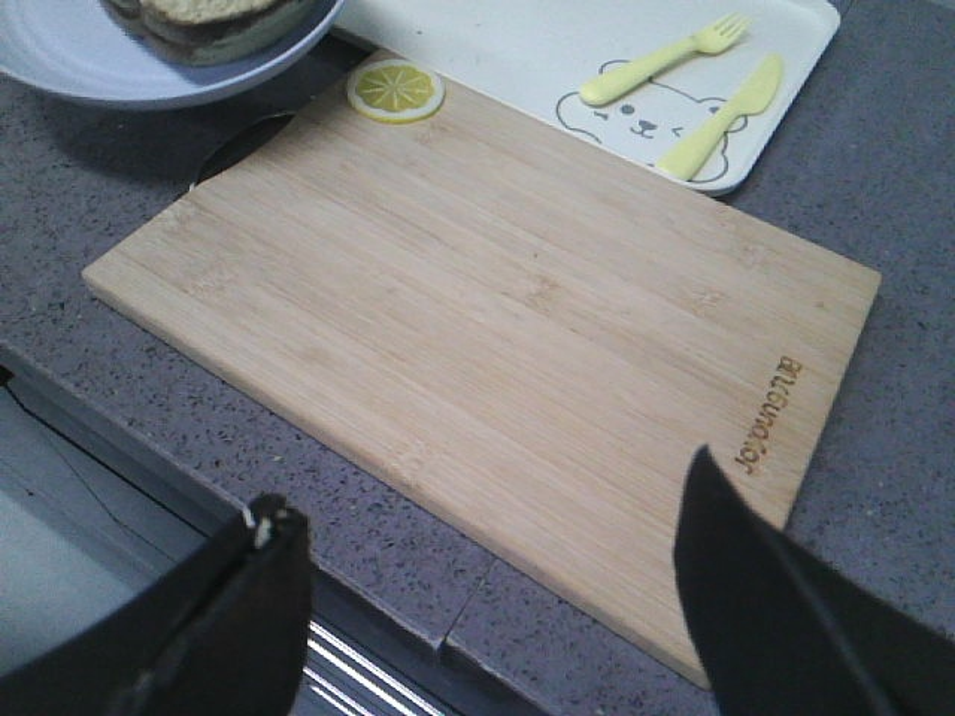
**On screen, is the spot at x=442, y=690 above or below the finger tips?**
Below.

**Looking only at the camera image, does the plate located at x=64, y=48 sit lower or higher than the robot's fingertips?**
Higher.

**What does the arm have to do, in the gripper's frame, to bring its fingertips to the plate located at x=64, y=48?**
244mm left, 79mm up, 366mm forward.

